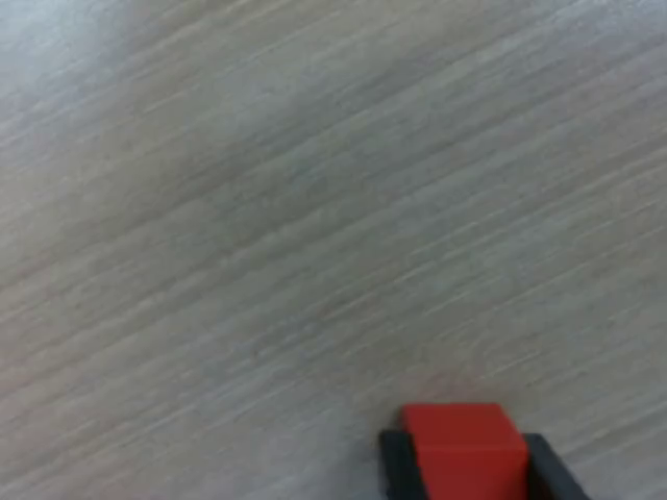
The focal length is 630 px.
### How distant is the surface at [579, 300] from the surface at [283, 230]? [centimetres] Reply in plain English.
The distance is about 7.9 centimeters.

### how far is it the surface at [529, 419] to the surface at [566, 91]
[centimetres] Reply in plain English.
Roughly 8.6 centimeters.

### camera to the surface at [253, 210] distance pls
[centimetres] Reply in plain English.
Looks like 16.3 centimeters.

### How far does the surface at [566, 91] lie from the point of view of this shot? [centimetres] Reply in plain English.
15.9 centimeters from the camera.

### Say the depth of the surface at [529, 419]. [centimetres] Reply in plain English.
Looks like 17.2 centimeters.

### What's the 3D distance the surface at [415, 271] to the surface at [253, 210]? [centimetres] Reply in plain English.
It's about 4.5 centimeters.

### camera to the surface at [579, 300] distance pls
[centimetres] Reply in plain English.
I'd estimate 16.7 centimeters.

